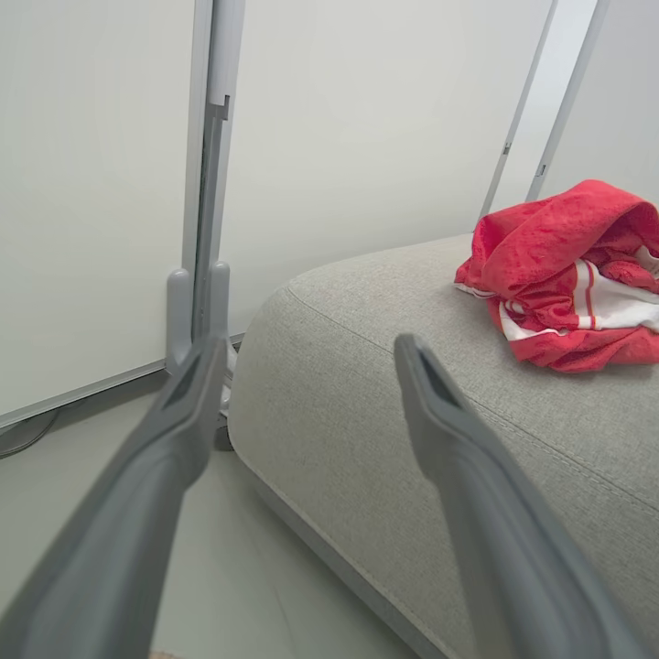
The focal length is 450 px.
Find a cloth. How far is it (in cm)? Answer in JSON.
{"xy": [578, 268], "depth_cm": 36.4}
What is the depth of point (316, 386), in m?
0.43
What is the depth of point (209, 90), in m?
0.62
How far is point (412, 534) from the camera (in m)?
0.37
